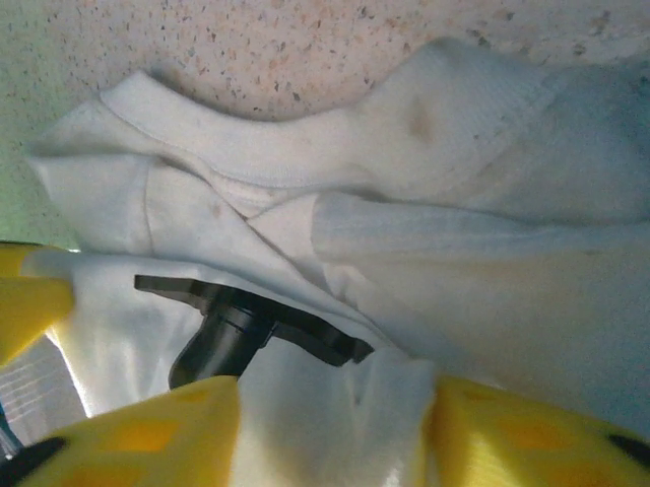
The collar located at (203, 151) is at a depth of 152 millimetres.
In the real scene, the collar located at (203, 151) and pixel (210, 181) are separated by 11 millimetres, point to point.
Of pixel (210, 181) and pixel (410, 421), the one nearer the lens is pixel (410, 421).
